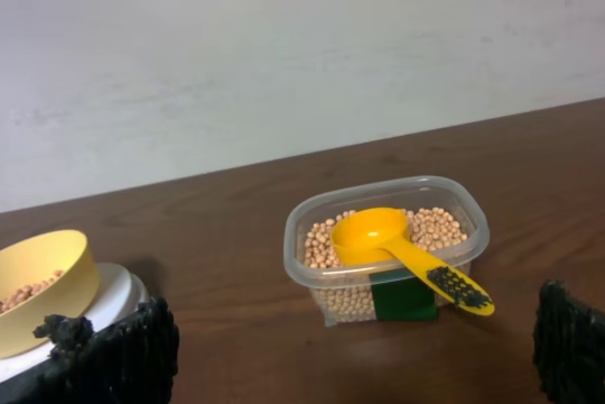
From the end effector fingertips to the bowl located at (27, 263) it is 39.1 centimeters.
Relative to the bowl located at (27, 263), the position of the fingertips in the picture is lower.
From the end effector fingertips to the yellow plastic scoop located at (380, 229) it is 22.3 centimeters.
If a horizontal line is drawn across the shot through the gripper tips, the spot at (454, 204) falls above it.
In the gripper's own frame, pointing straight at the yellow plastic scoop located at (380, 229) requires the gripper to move down.
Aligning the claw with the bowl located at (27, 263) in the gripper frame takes 30.4 centimeters to the left and 12.5 centimeters down.
